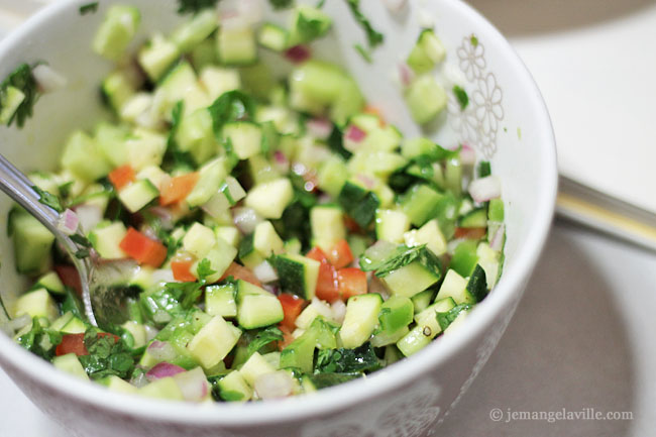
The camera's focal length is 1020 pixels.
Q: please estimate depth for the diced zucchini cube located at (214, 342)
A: The depth is 27.3 cm.
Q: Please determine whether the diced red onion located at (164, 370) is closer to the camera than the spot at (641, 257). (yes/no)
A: yes
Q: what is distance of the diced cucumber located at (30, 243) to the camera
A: The depth is 29.2 cm.
